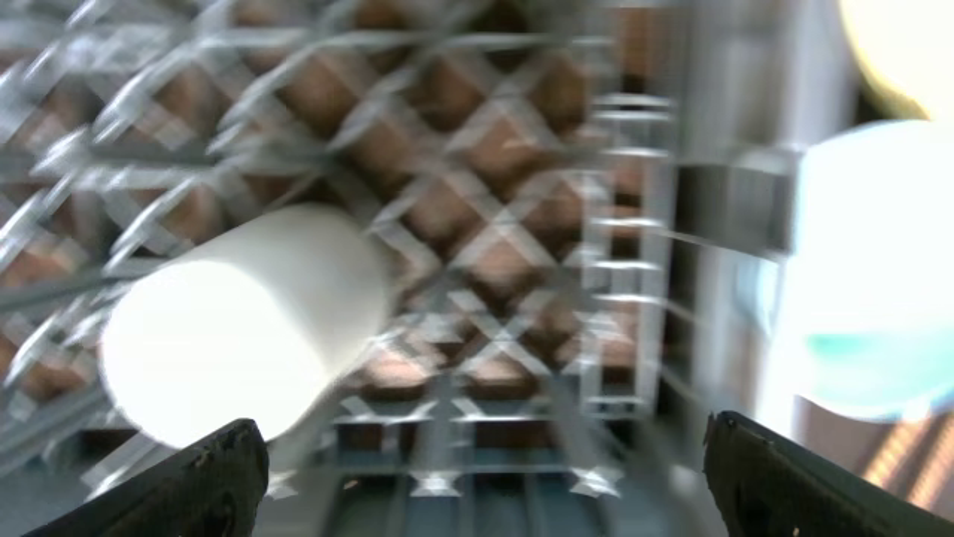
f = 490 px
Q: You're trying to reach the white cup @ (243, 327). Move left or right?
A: left
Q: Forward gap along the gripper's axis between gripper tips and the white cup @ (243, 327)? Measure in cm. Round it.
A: 4
